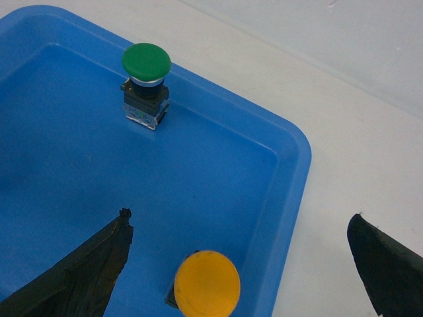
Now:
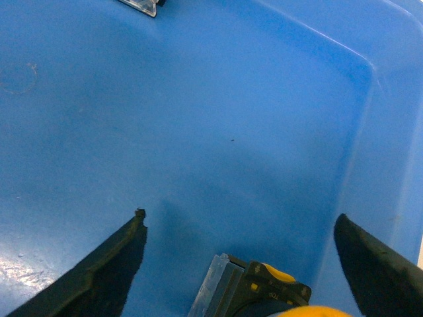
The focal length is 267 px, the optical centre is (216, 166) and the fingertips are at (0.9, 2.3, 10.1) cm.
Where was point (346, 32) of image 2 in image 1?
[263, 138]
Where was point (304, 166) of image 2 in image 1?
[236, 208]
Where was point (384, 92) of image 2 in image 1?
[281, 169]
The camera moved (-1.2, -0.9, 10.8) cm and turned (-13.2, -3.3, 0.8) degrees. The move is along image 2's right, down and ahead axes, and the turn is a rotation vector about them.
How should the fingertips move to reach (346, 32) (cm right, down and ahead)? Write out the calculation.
Same point in image 1: (263, 138)
Lens distortion: small
With the camera's turn undone = (263, 138) rotated by (13.2, 3.3, -0.8) degrees = (281, 71)
Shift in x = 281 - 346 = -65 px
Pixels from centre = 281 - 216 = 65 px
Depth = (focal length * move right - pixels from centre * move ahead) / shift = (267 * (-1.2) - 65 * 10.8) / (-65) = (-320.4 - 702) / (-65) = -1022.4 / (-65) = 15.7 cm
Right of the camera = (x - centre x) * depth / focal length = (346 - 216) * 15.7 / 267 = 7.6 cm
Down from the camera = (y - centre y) * depth / focal length = (32 - 166) * 15.7 / 267 = -7.9 cm
Offset = (right, down, depth) - fingertips = (7.6, -7.9, 15.7) - (0.9, 2.3, 10.1) = (6.7, -10.2, 5.6) cm
Would the fingertips close on that exact spot? no
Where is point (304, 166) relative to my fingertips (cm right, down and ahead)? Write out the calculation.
Same point in image 1: (236, 208)
Lens distortion: small
With the camera's turn undone = (236, 208) rotated by (13.2, 3.3, -0.8) degrees = (252, 146)
Shift in x = 252 - 304 = -52 px
Pixels from centre = 252 - 216 = 36 px
Depth = (focal length * move right - pixels from centre * move ahead) / shift = (267 * (-1.2) - 36 * 10.8) / (-52) = (-320.4 - 388.8) / (-52) = -709.2 / (-52) = 13.6 cm
Right of the camera = (x - centre x) * depth / focal length = (304 - 216) * 13.6 / 267 = 4.5 cm
Down from the camera = (y - centre y) * depth / focal length = (166 - 166) * 13.6 / 267 = 0.0 cm
Offset = (right, down, depth) - fingertips = (4.5, 0.0, 13.6) - (0.9, 2.3, 10.1) = (3.6, -2.3, 3.5) cm
Would the fingertips close on that exact spot? no
